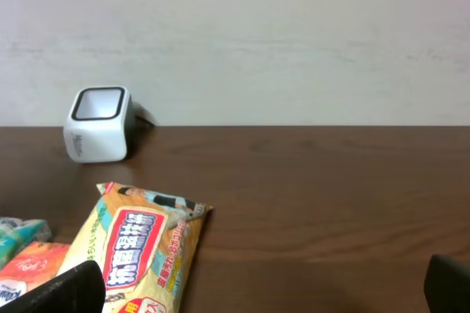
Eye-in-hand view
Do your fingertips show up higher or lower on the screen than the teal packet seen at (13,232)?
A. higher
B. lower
B.
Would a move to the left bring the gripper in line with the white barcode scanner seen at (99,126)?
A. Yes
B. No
A.
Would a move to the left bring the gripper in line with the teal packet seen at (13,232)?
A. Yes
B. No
A.
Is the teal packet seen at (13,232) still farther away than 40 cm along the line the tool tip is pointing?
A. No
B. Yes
A.
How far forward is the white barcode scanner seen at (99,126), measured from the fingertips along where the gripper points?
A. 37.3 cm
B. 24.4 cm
A.
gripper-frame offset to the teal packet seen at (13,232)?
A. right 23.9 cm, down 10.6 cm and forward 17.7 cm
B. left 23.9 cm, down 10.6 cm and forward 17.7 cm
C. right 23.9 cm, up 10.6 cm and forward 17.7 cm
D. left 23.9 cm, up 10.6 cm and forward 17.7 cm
B.
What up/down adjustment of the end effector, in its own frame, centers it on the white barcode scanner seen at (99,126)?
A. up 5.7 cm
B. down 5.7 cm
B.
